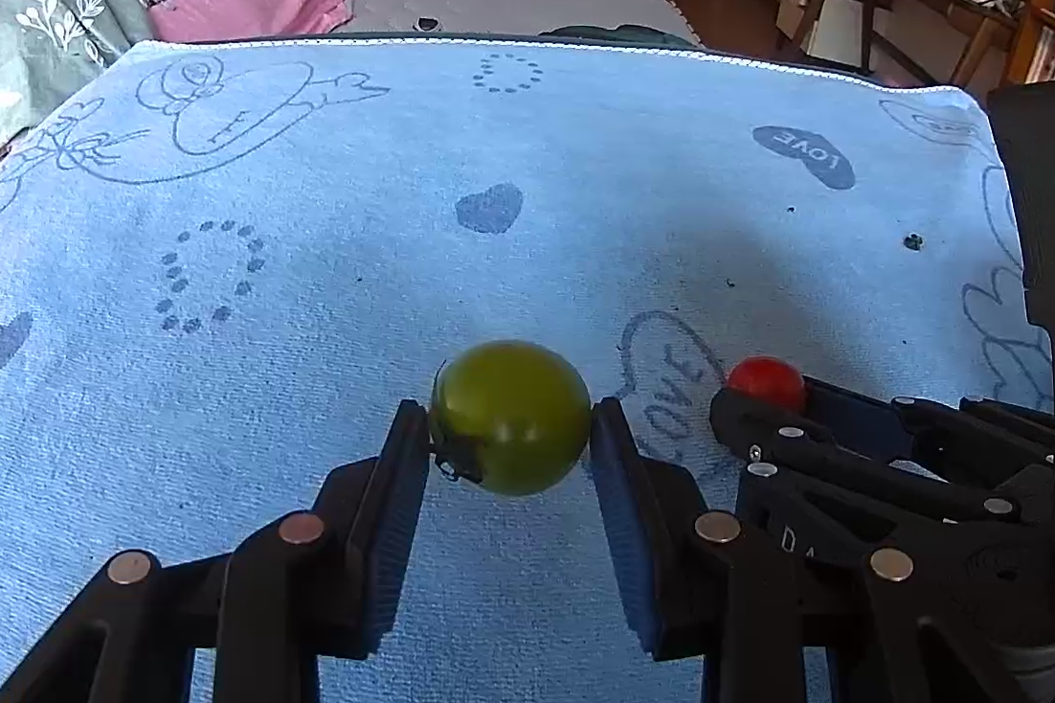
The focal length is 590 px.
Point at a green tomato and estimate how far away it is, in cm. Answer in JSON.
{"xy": [513, 417], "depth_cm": 11.3}
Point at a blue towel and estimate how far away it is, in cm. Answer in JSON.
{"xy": [286, 228], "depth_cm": 25.0}
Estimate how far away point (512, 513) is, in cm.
16.4
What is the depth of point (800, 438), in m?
0.130
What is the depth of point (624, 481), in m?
0.093
